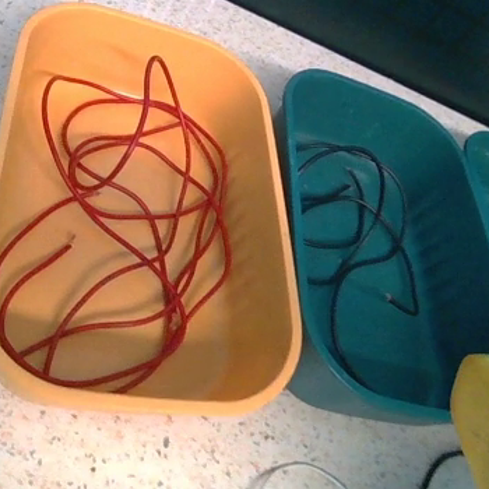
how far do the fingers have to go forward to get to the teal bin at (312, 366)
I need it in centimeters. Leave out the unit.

14.2

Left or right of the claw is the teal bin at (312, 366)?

right

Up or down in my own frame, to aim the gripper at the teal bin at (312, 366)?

down

